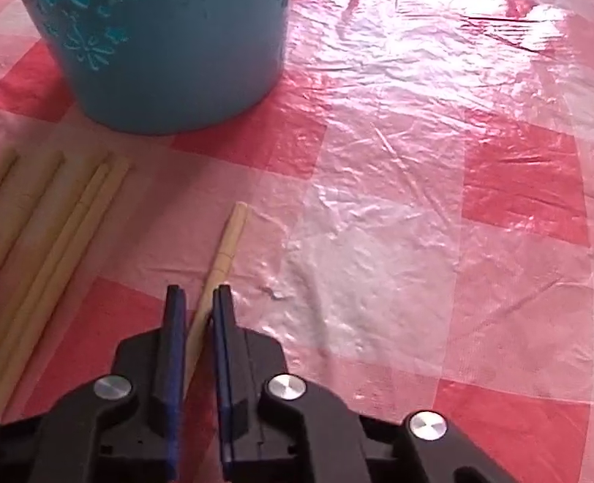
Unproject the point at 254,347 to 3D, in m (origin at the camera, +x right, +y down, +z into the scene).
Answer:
(-0.009, 0.024, 0.098)

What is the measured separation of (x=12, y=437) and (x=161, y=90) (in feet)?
0.39

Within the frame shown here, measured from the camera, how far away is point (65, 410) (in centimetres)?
6.8

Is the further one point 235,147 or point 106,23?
point 235,147

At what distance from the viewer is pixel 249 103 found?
0.17m

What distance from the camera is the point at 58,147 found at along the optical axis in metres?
0.16

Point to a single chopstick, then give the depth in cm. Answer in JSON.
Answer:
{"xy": [227, 246], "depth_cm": 14.0}

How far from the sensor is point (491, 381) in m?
0.12

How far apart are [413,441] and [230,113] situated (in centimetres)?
13.3

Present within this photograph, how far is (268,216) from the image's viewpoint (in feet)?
0.48

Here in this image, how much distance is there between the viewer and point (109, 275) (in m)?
0.13

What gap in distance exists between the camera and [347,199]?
150mm

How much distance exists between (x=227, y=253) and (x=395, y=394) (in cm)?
6.6

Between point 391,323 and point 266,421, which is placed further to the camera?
point 391,323

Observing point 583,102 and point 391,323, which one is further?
point 583,102

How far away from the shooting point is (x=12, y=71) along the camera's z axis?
18.1 cm

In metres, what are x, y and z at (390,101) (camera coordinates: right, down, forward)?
(0.039, -0.055, 0.174)

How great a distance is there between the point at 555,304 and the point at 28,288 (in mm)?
172
